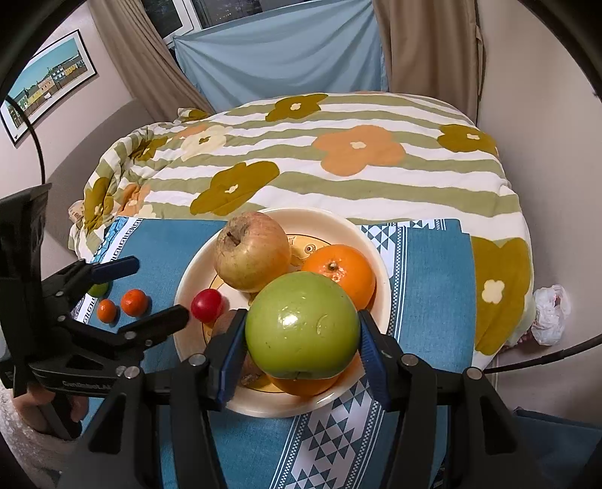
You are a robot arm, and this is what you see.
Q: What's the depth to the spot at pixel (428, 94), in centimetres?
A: 85 centimetres
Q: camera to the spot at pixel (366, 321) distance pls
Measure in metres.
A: 0.10 metres
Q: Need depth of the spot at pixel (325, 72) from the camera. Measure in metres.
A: 1.03 metres
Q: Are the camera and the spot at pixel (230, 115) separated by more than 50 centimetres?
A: yes
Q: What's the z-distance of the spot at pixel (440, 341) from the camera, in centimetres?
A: 16 centimetres
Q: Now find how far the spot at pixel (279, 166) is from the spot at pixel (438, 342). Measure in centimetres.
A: 62 centimetres
